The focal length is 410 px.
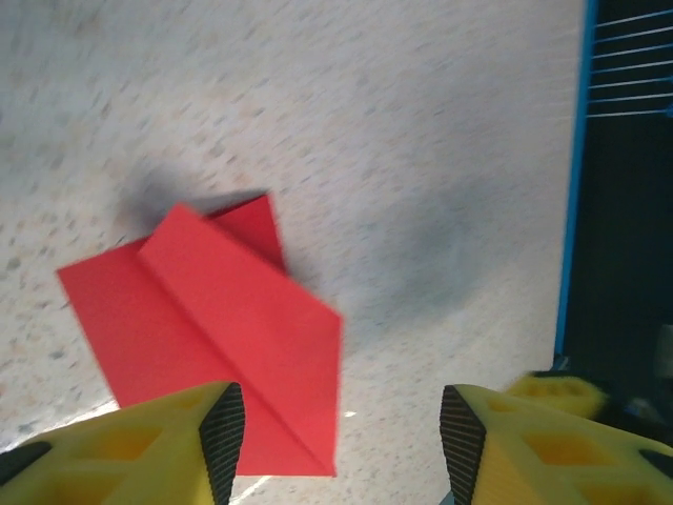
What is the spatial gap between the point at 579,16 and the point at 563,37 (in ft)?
0.188

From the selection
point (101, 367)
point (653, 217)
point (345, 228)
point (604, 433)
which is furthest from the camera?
point (653, 217)

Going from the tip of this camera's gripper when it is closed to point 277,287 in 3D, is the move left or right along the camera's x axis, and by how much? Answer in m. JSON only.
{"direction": "left", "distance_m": 0.027}

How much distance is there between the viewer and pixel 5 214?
0.128 m

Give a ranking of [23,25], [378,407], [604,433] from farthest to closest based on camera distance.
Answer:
[378,407] → [23,25] → [604,433]

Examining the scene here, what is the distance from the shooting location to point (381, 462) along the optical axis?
1.006 feet

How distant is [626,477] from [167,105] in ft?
0.563

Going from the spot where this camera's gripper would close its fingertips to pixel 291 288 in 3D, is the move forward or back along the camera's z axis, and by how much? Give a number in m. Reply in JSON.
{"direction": "forward", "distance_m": 0.093}

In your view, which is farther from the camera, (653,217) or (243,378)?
(653,217)

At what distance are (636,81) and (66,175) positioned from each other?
0.633 metres

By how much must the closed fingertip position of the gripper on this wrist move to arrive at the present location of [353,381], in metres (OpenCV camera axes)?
(0.010, 0.050, 0.175)

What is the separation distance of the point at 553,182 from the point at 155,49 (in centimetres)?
46.4

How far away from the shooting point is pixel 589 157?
1.868 feet

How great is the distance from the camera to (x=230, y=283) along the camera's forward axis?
0.547 ft

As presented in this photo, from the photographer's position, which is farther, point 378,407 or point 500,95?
point 500,95

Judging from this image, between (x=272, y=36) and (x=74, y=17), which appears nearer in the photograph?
(x=74, y=17)

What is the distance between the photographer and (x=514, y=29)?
35.5 centimetres

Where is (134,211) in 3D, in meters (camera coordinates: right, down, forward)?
(-0.077, -0.015, 0.156)

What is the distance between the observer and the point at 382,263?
10.63 inches

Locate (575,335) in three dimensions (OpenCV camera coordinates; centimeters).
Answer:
(37.6, 13.1, 63.9)

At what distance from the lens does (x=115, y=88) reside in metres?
0.145

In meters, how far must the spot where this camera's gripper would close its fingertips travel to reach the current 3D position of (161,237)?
0.090

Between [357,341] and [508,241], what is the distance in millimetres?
230

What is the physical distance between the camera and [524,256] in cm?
45.0

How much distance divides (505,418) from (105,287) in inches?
5.60

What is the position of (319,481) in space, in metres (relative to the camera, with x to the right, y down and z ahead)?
(-0.011, 0.145, 0.258)

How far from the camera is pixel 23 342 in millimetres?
137
